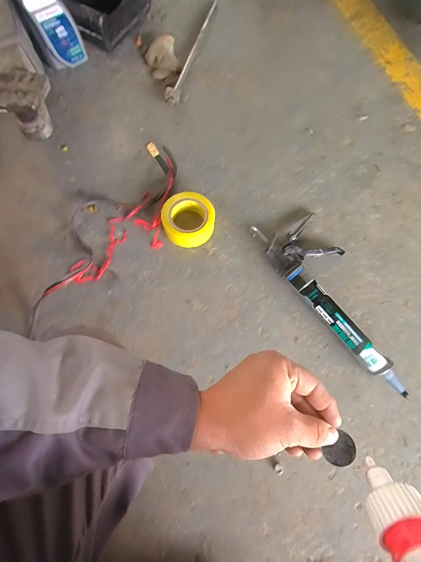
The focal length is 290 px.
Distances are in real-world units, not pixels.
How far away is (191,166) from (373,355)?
579 mm

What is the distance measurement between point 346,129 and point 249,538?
0.943 meters

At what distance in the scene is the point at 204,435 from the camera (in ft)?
0.724

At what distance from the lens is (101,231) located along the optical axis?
65.4cm

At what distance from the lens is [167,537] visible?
1.632 ft

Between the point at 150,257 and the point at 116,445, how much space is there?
474 mm

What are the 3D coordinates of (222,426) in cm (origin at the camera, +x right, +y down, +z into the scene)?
(0.9, 11.0, 22.2)

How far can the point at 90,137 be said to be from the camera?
0.744m

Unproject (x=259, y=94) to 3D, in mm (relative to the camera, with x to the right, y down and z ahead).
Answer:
(139, -522, 821)

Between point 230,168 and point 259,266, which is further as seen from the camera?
point 230,168

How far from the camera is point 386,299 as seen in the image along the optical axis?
64.1cm

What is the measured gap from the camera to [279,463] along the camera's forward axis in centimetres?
53.7

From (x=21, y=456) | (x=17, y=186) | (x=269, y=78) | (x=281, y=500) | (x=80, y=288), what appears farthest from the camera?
(x=269, y=78)

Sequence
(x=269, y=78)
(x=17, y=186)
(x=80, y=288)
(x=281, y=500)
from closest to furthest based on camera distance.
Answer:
(x=281, y=500)
(x=80, y=288)
(x=17, y=186)
(x=269, y=78)

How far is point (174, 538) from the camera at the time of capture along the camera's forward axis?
1.630 ft

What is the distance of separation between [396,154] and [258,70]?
0.454m

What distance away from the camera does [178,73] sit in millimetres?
827

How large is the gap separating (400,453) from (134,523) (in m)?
0.503

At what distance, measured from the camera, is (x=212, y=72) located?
32.53 inches

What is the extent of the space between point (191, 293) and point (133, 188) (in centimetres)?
29.4

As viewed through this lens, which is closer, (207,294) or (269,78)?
(207,294)

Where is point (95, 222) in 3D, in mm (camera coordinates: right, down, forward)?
(-261, -133, 667)

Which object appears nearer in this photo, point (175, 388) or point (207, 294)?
point (175, 388)
